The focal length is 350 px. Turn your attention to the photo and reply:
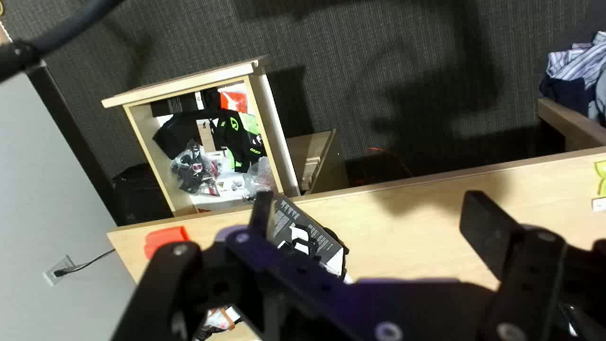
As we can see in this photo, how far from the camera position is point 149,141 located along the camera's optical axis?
0.881m

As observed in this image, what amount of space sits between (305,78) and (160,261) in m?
1.288

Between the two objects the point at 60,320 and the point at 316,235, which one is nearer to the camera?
the point at 316,235

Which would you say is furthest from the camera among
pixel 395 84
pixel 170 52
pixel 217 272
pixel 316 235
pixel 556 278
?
pixel 170 52

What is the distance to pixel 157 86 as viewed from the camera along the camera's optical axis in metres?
0.756

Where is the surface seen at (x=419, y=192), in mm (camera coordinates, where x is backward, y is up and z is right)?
(-620, -37, 204)

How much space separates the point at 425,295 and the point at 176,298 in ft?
0.210

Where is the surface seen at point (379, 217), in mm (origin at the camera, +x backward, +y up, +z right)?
(-661, -88, 143)

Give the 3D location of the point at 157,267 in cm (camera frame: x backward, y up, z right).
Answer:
(-9.9, -2.7, -4.2)

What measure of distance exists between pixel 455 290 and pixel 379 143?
4.333 ft

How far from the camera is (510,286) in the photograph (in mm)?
85

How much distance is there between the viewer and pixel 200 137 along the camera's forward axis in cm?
89.2

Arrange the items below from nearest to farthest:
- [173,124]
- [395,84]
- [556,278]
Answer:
1. [556,278]
2. [173,124]
3. [395,84]

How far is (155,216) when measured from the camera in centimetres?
159.3

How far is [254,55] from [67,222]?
115.1cm

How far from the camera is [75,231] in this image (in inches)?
64.14

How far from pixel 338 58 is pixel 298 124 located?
0.997 ft

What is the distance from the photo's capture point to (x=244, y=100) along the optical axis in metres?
0.836

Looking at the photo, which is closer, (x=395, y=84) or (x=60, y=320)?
(x=395, y=84)

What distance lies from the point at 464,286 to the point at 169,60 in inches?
61.11

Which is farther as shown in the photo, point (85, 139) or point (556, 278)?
point (85, 139)

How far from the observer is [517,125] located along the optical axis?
1240 millimetres

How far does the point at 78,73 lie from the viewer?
5.093 feet
